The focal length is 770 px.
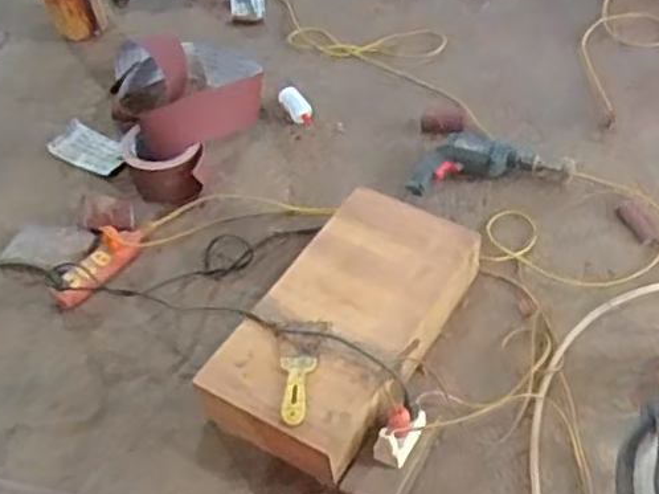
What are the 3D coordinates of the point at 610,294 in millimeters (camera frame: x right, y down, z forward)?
(561, 96, 1491)

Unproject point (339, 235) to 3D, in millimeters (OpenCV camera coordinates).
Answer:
(21, -24, 1512)

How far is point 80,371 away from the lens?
5.090 ft

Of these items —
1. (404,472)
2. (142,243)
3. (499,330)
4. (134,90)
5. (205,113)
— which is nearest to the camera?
(404,472)

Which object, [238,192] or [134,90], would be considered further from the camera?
[134,90]

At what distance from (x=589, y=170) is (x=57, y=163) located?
1.262 meters

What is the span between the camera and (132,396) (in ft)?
4.921

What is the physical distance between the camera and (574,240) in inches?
63.24

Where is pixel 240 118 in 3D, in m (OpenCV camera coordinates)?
(-0.223, -0.325, 1.984)

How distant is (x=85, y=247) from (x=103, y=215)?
94 mm

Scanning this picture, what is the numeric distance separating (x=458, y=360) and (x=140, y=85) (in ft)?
3.879

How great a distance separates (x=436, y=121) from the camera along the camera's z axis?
1.883 m

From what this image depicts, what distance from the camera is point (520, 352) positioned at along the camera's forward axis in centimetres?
145.0

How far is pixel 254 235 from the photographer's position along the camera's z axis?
5.642ft

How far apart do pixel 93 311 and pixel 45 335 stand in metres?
0.113

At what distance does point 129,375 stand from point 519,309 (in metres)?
0.763

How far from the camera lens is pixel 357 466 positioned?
4.347ft

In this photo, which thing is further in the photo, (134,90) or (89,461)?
(134,90)

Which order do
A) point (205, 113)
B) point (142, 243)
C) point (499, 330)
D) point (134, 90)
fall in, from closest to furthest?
point (499, 330) < point (142, 243) < point (205, 113) < point (134, 90)

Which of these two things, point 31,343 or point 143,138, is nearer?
point 31,343

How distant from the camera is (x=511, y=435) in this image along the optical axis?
134.2cm

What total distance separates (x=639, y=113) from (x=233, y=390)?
119.9 cm

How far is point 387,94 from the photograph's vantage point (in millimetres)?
1987
